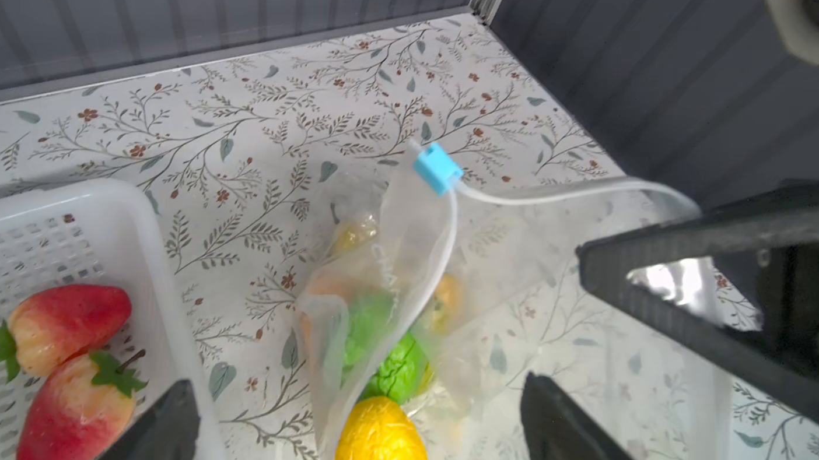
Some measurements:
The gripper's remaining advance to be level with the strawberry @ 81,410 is 4.0 in.
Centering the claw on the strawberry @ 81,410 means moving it 6.9 in to the left and 5.8 in down.
